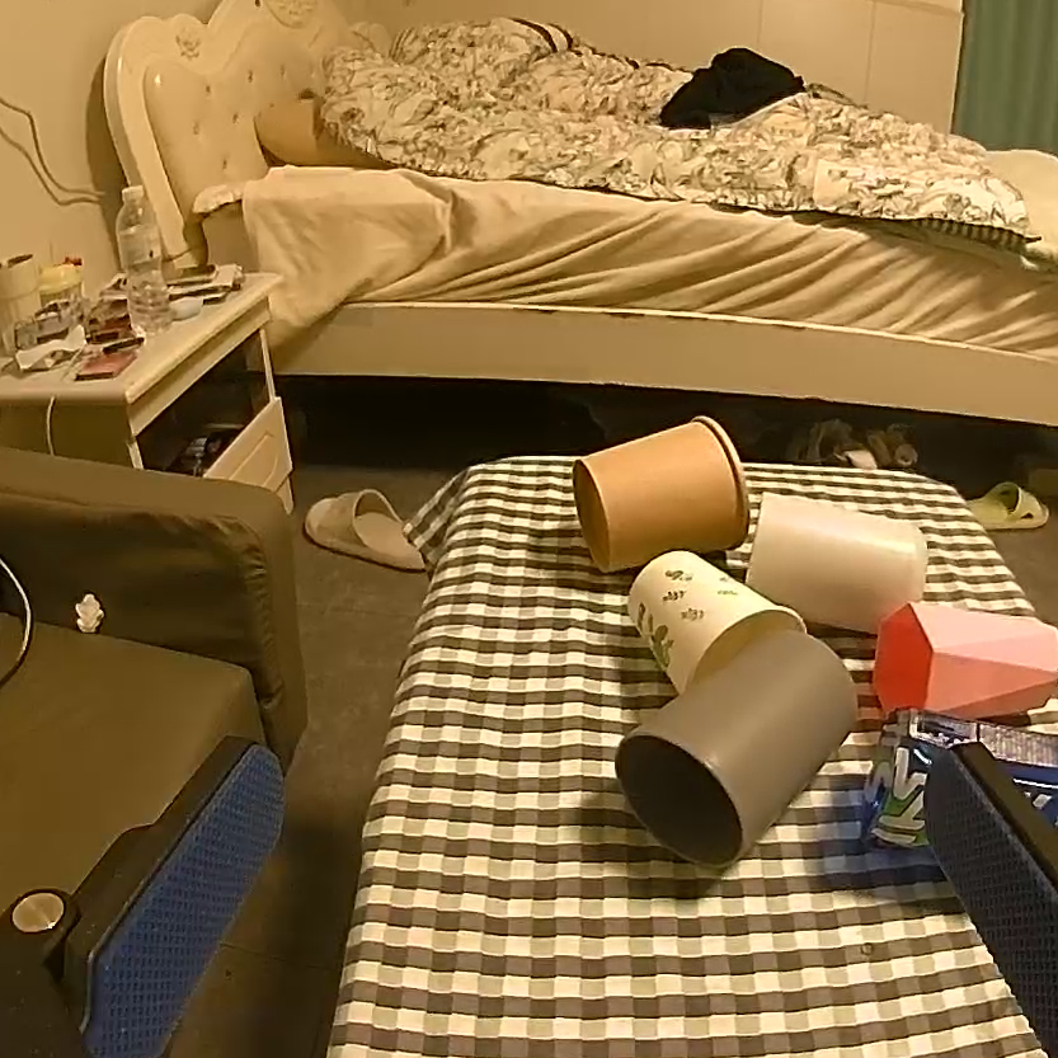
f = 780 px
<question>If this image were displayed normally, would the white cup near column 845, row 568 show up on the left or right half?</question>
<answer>right</answer>
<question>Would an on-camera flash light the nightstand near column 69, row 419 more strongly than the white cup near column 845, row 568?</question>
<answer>no</answer>
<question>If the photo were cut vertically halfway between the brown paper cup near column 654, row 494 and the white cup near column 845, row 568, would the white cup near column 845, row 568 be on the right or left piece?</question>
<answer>right</answer>
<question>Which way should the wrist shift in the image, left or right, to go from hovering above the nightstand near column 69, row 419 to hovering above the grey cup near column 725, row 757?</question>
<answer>right</answer>
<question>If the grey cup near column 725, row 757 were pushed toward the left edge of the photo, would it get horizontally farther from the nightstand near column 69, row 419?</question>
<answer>no</answer>
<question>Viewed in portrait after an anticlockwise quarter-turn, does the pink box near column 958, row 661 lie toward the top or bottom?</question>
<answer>top</answer>
